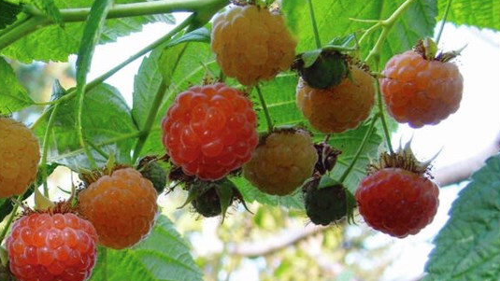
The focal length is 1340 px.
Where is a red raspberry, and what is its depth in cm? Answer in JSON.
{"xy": [210, 131], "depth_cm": 28.4}
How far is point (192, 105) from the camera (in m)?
0.289
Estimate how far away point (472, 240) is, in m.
0.255
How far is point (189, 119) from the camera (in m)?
0.288
